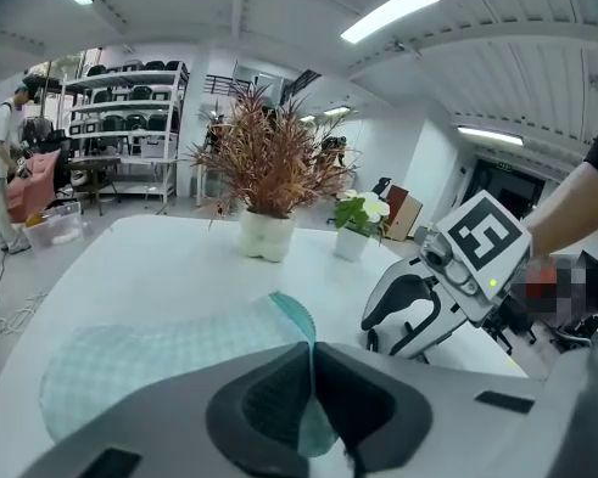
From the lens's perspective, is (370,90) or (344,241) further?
(370,90)

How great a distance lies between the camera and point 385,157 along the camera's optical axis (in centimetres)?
322.6

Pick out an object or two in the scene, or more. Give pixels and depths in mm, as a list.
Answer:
- pencil pouch (149,352): 132 mm

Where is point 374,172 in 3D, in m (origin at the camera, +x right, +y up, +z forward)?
(1.497, 1.370, 3.445)

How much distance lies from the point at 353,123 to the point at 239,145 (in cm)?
457.6

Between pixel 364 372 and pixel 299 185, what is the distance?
0.700 feet

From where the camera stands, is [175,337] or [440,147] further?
[440,147]

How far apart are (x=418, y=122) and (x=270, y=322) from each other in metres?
3.901

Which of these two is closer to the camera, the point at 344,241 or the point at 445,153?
the point at 344,241

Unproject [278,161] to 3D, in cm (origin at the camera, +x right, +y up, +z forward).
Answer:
(-2.6, 9.6, 21.8)

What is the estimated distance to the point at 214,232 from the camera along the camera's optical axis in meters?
0.364

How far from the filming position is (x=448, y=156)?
298.9 centimetres

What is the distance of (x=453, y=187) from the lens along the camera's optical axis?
11.236 feet

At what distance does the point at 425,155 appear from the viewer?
2827 millimetres

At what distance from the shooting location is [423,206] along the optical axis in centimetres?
333.7

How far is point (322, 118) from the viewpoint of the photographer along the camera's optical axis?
4.197m

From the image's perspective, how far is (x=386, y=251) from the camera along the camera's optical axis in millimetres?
516

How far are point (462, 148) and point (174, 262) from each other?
16.685 ft
